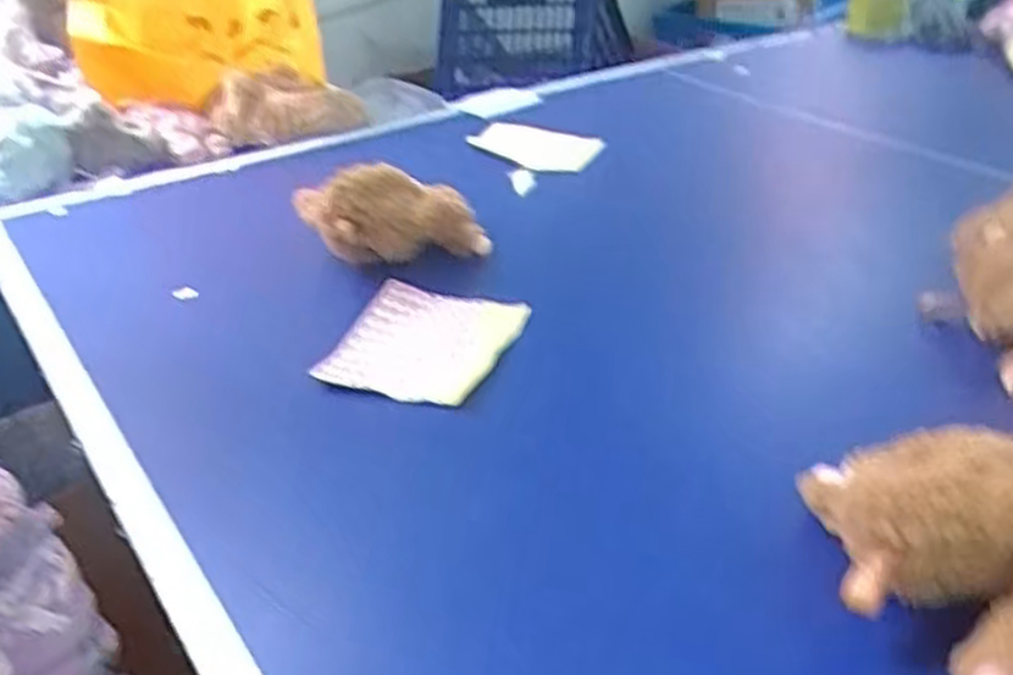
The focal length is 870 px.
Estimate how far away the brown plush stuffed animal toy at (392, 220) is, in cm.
62.1
